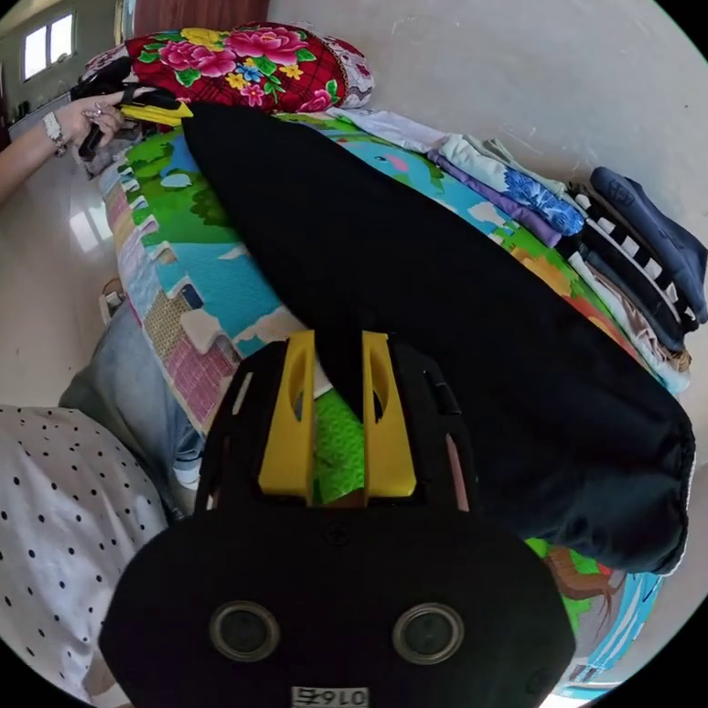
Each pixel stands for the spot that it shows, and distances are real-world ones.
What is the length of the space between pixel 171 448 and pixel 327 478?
46.5 centimetres

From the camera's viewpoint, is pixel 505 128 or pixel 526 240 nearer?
pixel 526 240

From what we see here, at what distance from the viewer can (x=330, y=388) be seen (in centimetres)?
24.0

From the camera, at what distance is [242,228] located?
0.305 metres

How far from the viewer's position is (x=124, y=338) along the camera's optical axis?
0.394 metres

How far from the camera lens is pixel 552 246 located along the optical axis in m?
0.584

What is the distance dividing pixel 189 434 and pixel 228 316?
56.9cm

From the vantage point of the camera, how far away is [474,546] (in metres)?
0.045

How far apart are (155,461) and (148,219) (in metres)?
0.463

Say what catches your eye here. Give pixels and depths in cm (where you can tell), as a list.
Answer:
- colourful play mat [170, 254]: 28.5 cm
- white wall [489, 8]
- black long pants [445, 302]
- red floral quilt roll [248, 68]

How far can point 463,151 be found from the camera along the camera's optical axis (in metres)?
0.587

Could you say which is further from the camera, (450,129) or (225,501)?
(450,129)

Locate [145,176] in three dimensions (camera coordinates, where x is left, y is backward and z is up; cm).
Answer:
(45.8, -36.3, 38.6)

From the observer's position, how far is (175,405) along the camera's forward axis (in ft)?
1.518

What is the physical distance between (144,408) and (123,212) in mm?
396

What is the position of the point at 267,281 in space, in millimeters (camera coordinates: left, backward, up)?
(102, -285, 85)

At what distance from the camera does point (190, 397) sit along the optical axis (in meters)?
0.265
